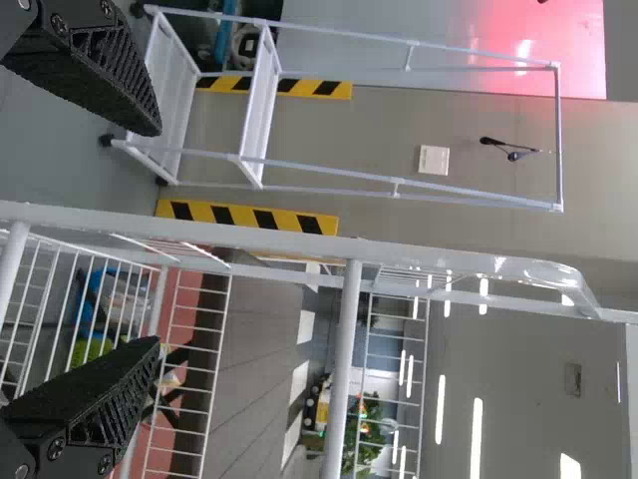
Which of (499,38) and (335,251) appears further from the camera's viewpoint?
(499,38)

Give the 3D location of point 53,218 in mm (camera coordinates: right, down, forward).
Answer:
(-213, -14, 311)

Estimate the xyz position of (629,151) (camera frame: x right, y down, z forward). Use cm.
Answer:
(122.1, -33.2, 152.0)

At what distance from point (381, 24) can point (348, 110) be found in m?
0.491

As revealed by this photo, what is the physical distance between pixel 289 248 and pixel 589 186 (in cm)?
163.7

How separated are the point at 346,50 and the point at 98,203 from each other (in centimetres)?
127.1

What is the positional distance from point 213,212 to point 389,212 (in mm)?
737

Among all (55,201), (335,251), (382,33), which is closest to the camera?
(335,251)

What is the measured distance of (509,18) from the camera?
1.762 m

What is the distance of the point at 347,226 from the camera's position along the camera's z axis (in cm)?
159.3

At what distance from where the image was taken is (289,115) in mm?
1742

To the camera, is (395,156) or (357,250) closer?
(357,250)

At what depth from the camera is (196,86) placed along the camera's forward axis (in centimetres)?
184.3

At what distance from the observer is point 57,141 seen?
1.307m

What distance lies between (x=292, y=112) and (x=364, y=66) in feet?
1.301

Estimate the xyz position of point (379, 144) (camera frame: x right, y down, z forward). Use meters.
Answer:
(0.258, -0.387, 1.658)

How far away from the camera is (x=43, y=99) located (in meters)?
1.236

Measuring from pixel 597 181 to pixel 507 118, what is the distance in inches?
16.57

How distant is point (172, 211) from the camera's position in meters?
1.700

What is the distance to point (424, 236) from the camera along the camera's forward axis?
1545 mm

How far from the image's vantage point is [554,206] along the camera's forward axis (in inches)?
55.23

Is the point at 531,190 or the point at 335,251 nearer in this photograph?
the point at 335,251

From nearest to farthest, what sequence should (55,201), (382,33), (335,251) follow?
(335,251) → (55,201) → (382,33)
